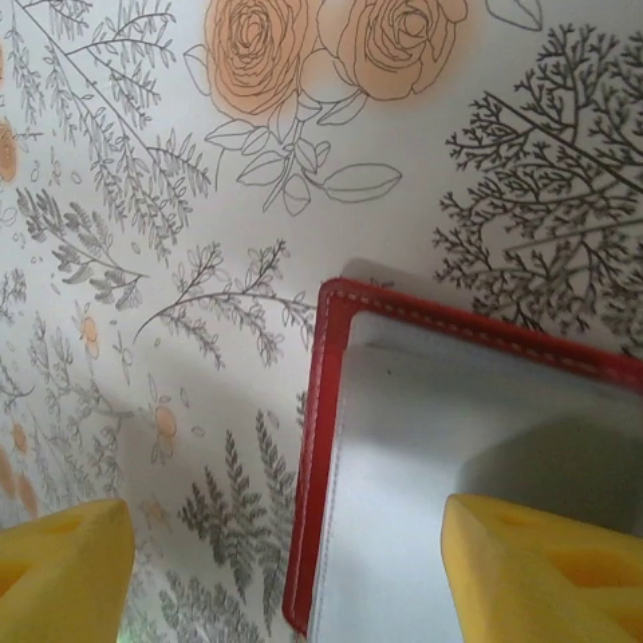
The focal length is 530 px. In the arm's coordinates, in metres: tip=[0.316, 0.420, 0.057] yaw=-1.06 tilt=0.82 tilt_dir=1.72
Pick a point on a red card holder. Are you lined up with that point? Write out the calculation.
Red card holder: pixel (344, 298)
Where the gripper would land if lowered straight down: (377, 468)
Gap right in the image: about -0.013 m
Gap up in the image: about 0.036 m
Image right, in the arm's axes = (cos(yaw), sin(yaw)) = (cos(-1.06), sin(-1.06)) = (0.489, -0.872)
Image up, in the arm's axes = (-sin(yaw), cos(yaw)) = (0.872, 0.489)
Move = gap right * image right + gap up * image up = -0.013 * (0.489, -0.872) + 0.036 * (0.872, 0.489) = (0.025, 0.029) m
New position = tip + move = (0.316, 0.420) + (0.025, 0.029) = (0.341, 0.449) m
Length of the move = sqrt(0.025^2 + 0.029^2) = 0.038 m
Lined up (within 0.02 m)? 0.038 >= 0.02, so no
